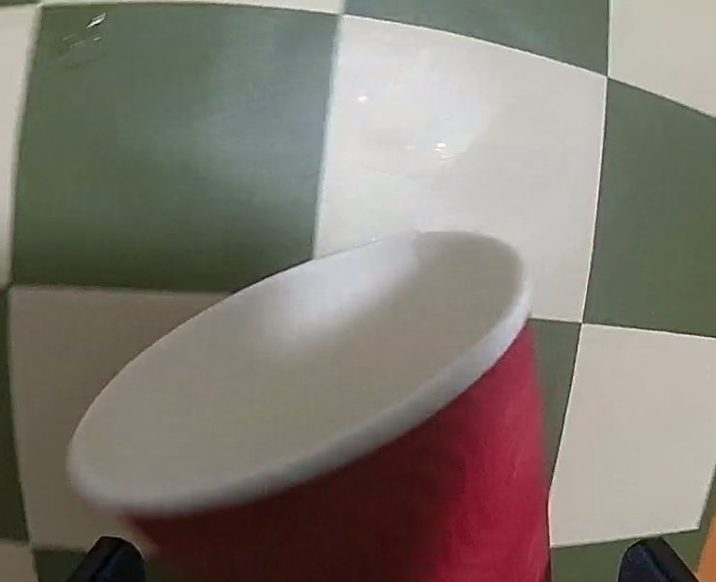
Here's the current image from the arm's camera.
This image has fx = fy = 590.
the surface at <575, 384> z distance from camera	6 in
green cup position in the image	No green cup in this image
